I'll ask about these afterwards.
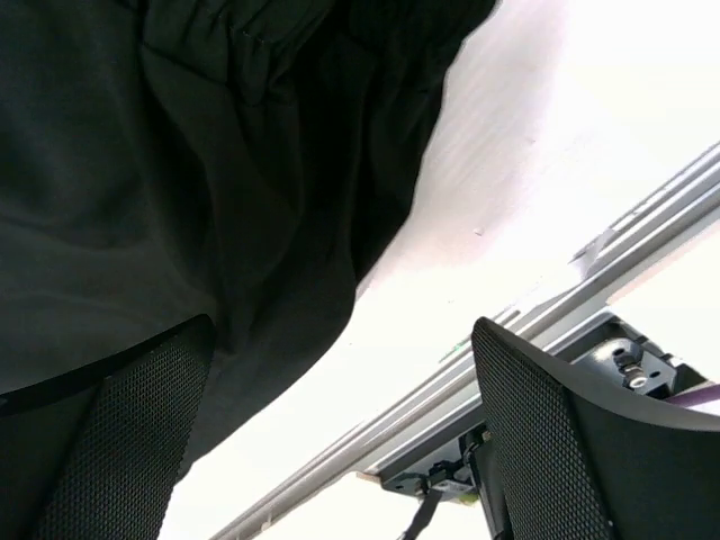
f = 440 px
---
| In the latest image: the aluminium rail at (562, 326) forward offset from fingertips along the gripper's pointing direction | 5 cm |
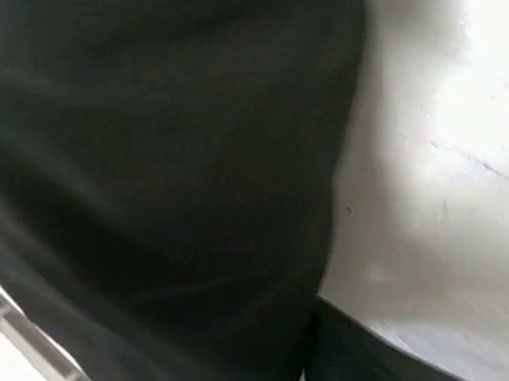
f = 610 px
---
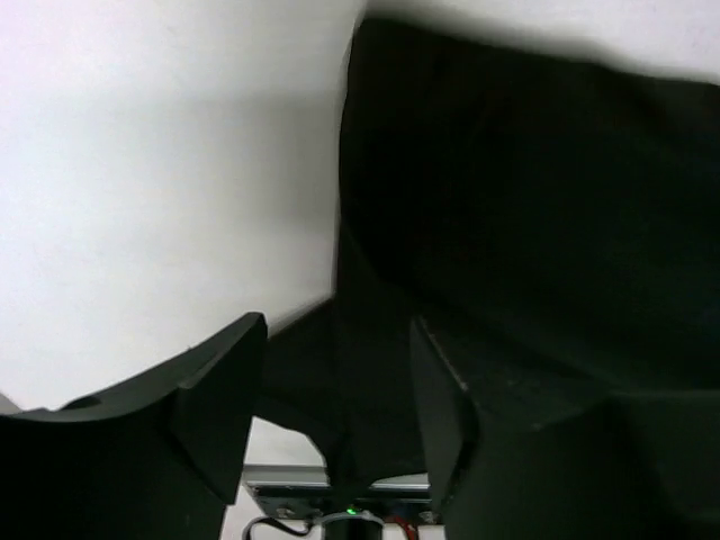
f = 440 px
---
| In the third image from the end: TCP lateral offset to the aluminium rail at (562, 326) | right: 11 cm |
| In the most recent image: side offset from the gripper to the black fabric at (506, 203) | right: 7 cm |
